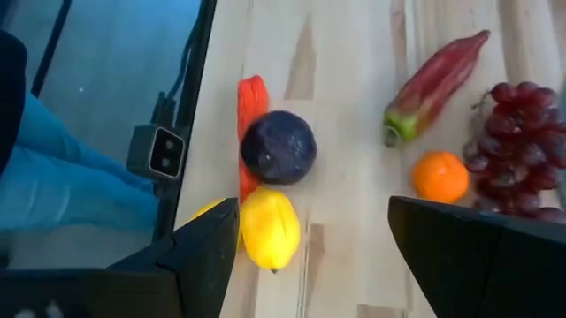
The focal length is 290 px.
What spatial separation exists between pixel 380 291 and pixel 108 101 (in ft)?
5.43

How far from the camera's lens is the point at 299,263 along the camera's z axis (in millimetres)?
256

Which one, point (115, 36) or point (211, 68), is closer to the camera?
point (211, 68)

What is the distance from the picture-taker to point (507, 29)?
28.0 cm

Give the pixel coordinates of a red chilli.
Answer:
(250, 119)

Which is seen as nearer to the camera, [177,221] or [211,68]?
[177,221]

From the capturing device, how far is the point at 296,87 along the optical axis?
307 millimetres

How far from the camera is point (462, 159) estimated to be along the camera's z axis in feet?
0.83

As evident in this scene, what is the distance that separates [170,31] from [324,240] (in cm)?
163.3

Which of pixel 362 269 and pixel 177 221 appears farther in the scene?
pixel 177 221

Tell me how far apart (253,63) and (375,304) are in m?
0.27

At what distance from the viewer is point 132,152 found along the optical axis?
0.26 m

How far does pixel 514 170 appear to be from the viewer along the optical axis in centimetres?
21.2

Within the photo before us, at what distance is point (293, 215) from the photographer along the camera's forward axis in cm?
23.8

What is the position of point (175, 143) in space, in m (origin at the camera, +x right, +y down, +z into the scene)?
(-0.114, -0.017, 0.286)

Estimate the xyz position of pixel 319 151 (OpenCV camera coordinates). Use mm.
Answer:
(29, -9, 282)

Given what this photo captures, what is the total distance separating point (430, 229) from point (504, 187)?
0.18m

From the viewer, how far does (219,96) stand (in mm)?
322
